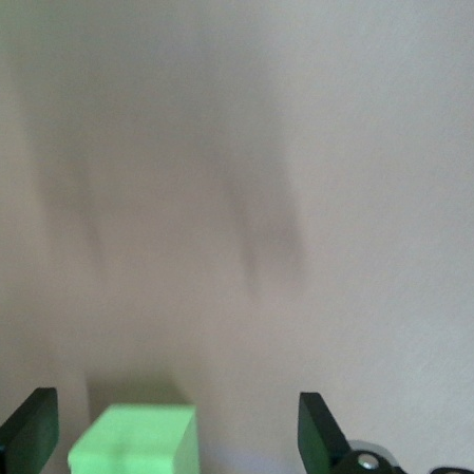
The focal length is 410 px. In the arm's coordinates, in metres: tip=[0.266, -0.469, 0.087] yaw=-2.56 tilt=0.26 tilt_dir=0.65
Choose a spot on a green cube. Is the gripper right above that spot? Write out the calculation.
Green cube: at (136, 462)
Where the gripper would land: (227, 341)
Offset right in the picture ≈ -0.036 m
Offset up in the picture ≈ -0.047 m
Picture right, in the arm's axes = (cos(yaw), sin(yaw)) = (cos(-2.56), sin(-2.56)) = (-0.836, -0.549)
Picture up, in the arm's axes = (-sin(yaw), cos(yaw)) = (0.549, -0.836)
Move = offset right * picture right + offset up * picture up = -0.036 * (-0.836, -0.549) + (-0.047) * (0.549, -0.836) = (0.004, 0.059) m
New position = tip + move = (0.266, -0.469) + (0.004, 0.059) = (0.270, -0.410) m
Length of the move = sqrt(0.004^2 + 0.059^2) = 0.059 m
Lined up (within 0.02 m)? 0.059 >= 0.02, so no
